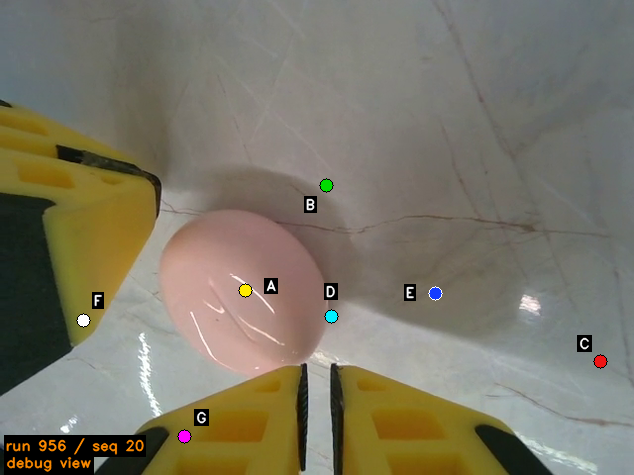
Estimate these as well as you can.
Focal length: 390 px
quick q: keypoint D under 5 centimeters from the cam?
No
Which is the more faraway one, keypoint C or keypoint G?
Keypoint C
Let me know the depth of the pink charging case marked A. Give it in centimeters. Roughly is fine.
Approximately 9 centimeters
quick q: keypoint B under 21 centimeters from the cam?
Yes
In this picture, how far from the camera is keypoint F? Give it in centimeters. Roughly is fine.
Approximately 8 centimeters
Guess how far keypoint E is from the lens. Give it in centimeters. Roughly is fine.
Approximately 10 centimeters
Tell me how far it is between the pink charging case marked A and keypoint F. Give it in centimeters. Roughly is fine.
Approximately 3 centimeters
